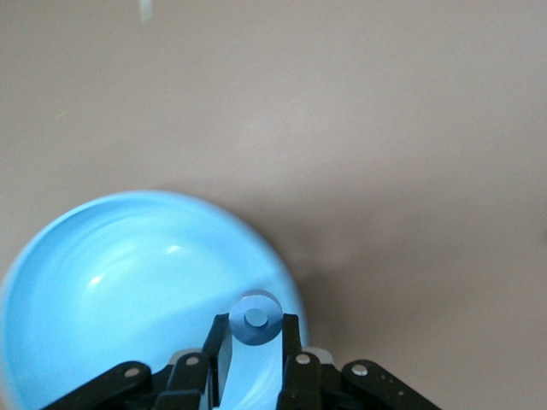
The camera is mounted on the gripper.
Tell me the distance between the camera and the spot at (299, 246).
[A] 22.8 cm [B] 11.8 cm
A
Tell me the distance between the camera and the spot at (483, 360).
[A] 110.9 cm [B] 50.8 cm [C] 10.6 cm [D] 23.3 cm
D
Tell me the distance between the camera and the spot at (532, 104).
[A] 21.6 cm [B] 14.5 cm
A
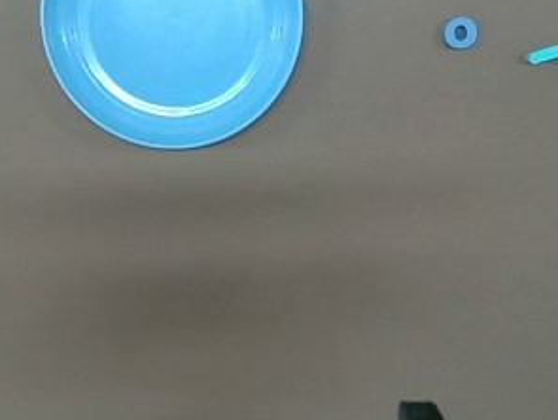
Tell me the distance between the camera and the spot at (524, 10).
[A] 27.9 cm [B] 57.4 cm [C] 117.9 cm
B
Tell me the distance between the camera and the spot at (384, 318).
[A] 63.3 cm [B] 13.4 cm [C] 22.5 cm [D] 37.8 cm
A
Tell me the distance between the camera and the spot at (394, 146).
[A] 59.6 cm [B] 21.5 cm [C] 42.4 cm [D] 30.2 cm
A
